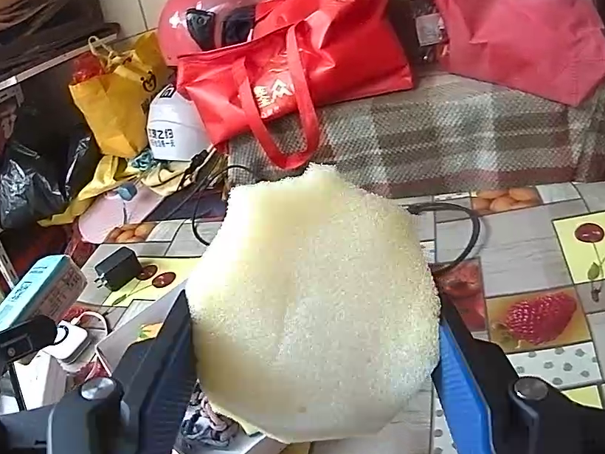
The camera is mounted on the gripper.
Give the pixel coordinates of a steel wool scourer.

This image doesn't seem to have a steel wool scourer in it.

Can you see a blue pack?

Yes.

How wide does the hand have to open to take the pale yellow foam sponge at pixel x=312, y=310? Use a full sentence.

The breadth of the pale yellow foam sponge at pixel x=312, y=310 is about 60 mm.

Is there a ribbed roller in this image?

No.

